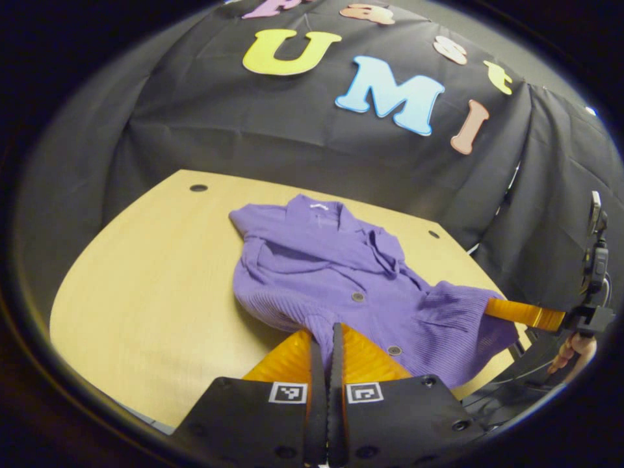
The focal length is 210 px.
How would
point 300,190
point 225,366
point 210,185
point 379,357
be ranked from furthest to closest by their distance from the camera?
1. point 300,190
2. point 210,185
3. point 225,366
4. point 379,357

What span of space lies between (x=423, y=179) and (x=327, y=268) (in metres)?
0.682

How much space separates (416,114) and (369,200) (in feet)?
1.536

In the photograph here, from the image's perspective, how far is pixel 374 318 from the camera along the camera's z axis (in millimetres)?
315

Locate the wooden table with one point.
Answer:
(138, 279)

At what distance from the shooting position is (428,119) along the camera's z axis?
610mm

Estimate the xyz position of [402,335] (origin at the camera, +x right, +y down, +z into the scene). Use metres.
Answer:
(0.142, 0.184, 0.273)

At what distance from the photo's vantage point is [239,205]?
57.6 centimetres

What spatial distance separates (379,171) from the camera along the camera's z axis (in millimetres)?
767

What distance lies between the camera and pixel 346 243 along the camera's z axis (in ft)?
1.554

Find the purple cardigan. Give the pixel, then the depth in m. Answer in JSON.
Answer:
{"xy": [333, 286], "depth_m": 0.364}

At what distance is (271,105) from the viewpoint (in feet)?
2.027

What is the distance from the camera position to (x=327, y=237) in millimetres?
468

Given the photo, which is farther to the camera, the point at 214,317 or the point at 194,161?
the point at 194,161

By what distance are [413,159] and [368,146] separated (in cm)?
20.3

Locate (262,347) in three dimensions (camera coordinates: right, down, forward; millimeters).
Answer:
(-72, 180, 246)

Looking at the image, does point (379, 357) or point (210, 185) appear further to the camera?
point (210, 185)

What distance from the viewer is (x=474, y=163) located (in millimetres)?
705

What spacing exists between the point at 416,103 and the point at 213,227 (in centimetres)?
84.4
